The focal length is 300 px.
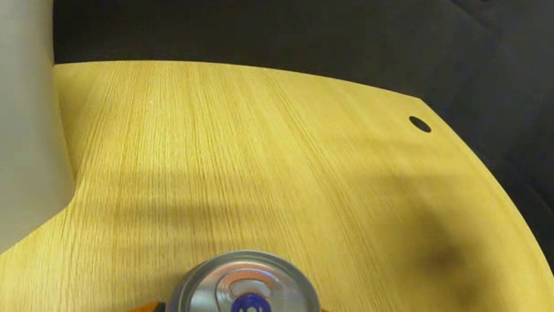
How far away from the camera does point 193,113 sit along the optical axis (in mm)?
389

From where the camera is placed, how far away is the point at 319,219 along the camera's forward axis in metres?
0.298

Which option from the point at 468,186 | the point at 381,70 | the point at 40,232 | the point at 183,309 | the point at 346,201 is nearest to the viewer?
the point at 183,309

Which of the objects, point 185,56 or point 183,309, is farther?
point 185,56

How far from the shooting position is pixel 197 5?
1.257 ft

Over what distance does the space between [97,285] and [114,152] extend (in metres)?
0.174

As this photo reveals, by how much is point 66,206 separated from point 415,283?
0.371m

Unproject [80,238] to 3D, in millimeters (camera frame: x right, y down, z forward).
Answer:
(-170, 77, 204)

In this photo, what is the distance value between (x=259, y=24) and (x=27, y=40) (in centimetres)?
38.9

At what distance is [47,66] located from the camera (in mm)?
149

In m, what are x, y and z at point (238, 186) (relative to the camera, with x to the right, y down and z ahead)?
(-0.040, 0.036, 0.304)

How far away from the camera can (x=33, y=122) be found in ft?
0.511

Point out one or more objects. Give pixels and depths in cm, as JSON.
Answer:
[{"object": "tabletop", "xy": [234, 161], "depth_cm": 33.4}]

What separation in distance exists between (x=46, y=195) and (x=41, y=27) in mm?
163

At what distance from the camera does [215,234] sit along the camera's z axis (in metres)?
0.249

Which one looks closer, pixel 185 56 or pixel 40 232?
pixel 40 232

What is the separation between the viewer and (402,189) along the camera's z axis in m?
0.381

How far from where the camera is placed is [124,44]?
40.6cm
